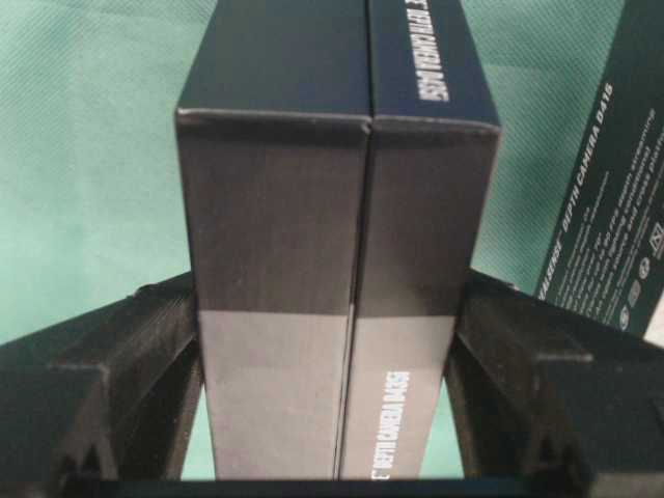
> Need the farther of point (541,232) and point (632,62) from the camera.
point (541,232)
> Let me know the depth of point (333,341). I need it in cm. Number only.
12.6
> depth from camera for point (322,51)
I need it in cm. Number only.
11.1
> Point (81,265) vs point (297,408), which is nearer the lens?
point (297,408)
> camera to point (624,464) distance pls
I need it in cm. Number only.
7.6
